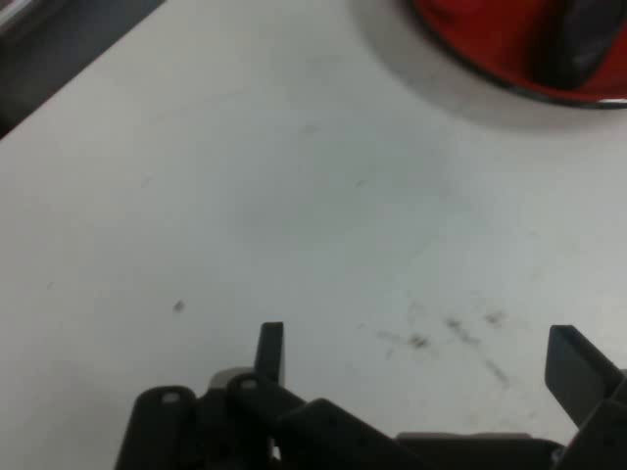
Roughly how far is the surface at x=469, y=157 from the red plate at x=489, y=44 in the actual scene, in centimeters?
7.5 cm

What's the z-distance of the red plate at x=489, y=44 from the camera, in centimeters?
37.0 cm

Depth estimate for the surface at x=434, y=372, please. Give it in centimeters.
32.6 cm

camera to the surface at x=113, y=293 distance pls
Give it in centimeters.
33.3 cm

